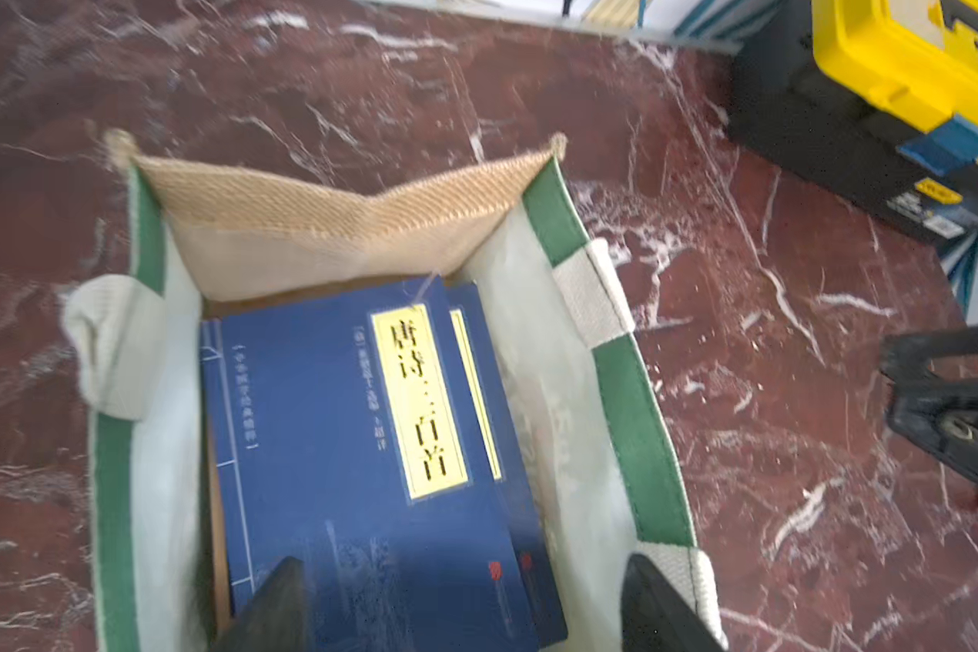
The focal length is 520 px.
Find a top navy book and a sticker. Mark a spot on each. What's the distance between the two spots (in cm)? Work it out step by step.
Top navy book: at (348, 526), depth ≈ 25.8 cm
Sticker: at (932, 192), depth ≈ 60.7 cm
Difference across the image ≈ 64.7 cm
Depth difference = 60.7 − 25.8 = 34.9 cm
Total distance = √(difference across the image² + depth difference²) = √(64.7² + 34.9²) = 73.5 cm
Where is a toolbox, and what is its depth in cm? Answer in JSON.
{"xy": [956, 63], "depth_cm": 49.7}
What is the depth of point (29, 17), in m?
0.42
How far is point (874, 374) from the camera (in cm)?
58.4
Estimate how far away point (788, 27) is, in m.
0.57
